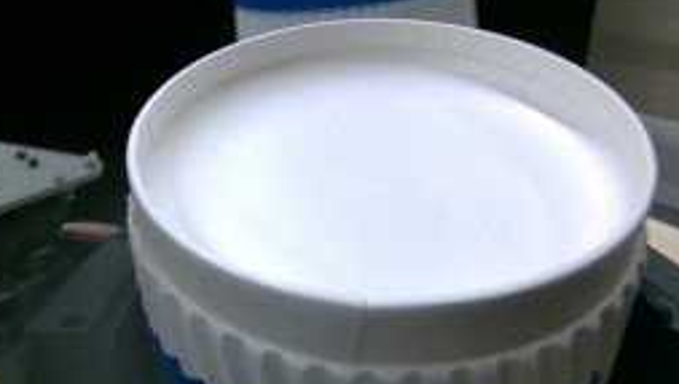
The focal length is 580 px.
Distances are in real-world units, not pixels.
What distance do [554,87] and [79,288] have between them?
0.071 m

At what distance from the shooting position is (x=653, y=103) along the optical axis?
164.1 centimetres

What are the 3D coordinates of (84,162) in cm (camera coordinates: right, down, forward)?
(-11.3, -1.3, 25.3)

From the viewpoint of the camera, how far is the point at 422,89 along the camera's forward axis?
3.41 inches

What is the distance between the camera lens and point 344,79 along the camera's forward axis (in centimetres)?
8.8

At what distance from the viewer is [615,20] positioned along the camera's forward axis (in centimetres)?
165.4

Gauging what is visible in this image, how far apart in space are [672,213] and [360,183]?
74.19 inches

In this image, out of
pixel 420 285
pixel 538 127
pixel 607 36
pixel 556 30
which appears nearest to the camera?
pixel 420 285

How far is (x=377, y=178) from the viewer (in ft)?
0.237

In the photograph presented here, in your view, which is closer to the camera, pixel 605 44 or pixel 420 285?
pixel 420 285

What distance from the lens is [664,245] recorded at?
1.685 feet

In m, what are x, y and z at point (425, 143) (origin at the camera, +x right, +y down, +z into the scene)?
(0.011, -0.006, 0.078)

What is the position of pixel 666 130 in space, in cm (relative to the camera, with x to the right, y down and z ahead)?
(92.4, -17.3, 169.6)

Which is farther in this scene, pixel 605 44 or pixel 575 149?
pixel 605 44

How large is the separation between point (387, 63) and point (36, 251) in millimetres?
228

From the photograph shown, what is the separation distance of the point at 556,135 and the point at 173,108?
0.052 m

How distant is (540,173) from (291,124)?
33 mm

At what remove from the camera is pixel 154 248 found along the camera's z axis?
6.1 centimetres

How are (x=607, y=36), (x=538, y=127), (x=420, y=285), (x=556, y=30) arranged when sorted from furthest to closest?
1. (x=607, y=36)
2. (x=556, y=30)
3. (x=538, y=127)
4. (x=420, y=285)

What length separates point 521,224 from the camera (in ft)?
0.218

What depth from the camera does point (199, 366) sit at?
6.1 centimetres

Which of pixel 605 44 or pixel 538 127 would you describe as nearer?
pixel 538 127
